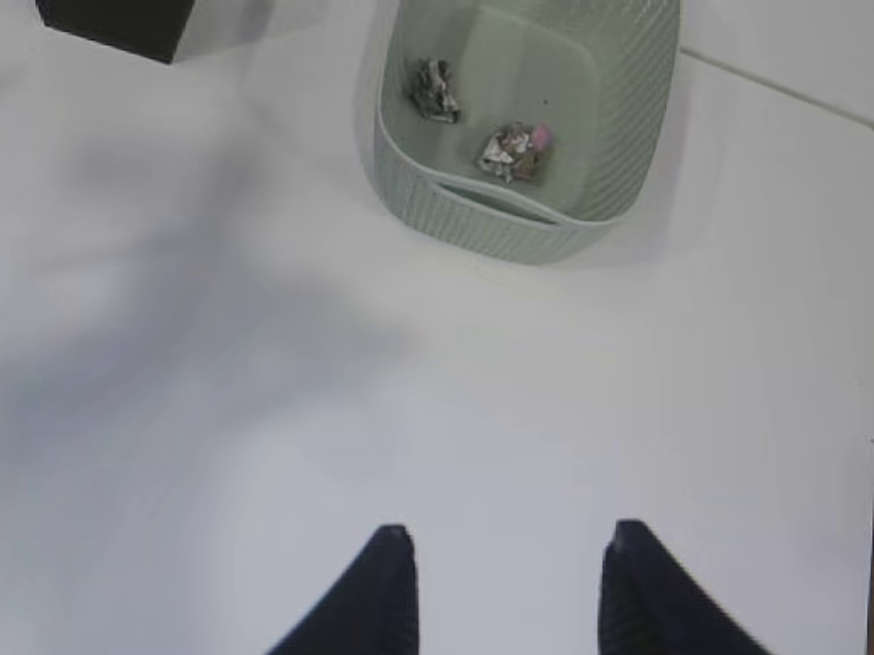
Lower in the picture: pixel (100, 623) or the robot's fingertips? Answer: Pixel (100, 623) is lower in the picture.
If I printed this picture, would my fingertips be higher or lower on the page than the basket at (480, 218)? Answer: In the picture, the fingertips appear lower than the basket at (480, 218).
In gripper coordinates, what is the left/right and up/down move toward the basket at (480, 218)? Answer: Shift 0.008 m left and 0.035 m down.
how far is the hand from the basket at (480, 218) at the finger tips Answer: The basket at (480, 218) is 0.341 m away.
